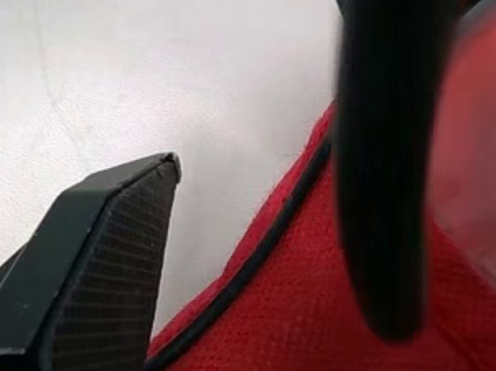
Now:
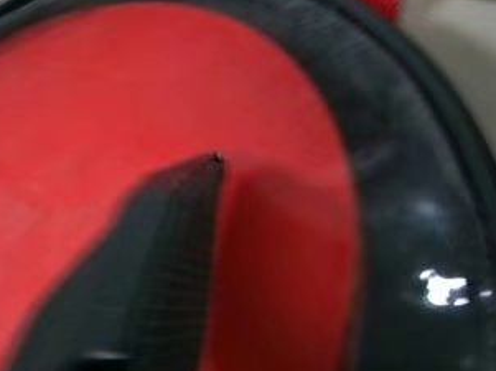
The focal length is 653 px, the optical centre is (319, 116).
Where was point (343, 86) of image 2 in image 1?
out of view
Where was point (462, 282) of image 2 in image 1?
out of view
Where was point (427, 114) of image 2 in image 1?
out of view
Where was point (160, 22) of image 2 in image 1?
out of view
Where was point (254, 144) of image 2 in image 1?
out of view
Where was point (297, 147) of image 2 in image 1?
out of view
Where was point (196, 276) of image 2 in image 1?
on the gripper
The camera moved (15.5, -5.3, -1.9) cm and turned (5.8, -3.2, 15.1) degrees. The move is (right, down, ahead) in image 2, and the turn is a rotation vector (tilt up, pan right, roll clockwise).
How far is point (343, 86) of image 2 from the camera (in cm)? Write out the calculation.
Same point in image 1: out of view, so can't triangulate
Depth ≈ 11.4 cm
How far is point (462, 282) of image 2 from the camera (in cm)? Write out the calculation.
Same point in image 1: out of view, so can't triangulate
Depth ≈ 8.7 cm
